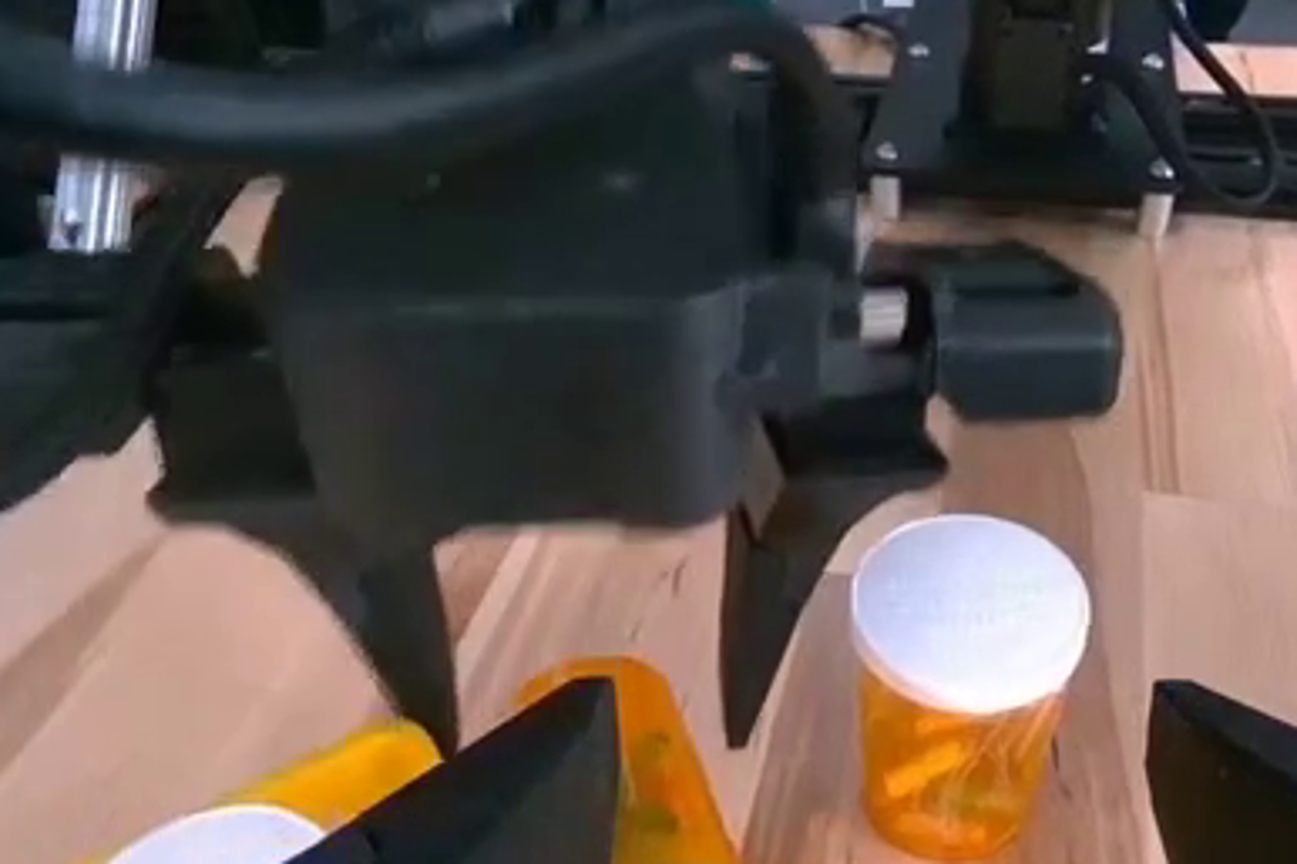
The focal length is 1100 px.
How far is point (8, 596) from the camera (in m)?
0.303
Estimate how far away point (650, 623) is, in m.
0.290
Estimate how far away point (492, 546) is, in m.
0.314
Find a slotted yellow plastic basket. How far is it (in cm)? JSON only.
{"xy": [384, 754], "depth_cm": 19.6}
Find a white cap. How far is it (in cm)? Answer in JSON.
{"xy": [966, 586], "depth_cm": 20.7}
